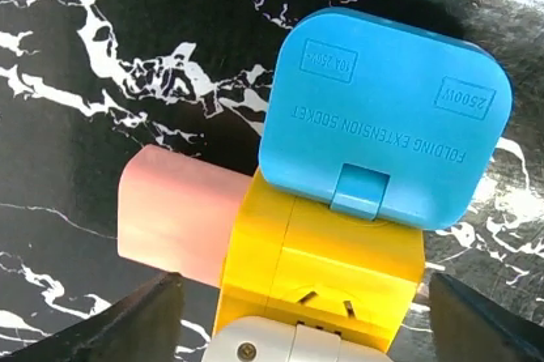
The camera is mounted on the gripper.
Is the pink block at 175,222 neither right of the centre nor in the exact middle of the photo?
yes

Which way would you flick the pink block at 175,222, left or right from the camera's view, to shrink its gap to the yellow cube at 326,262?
right

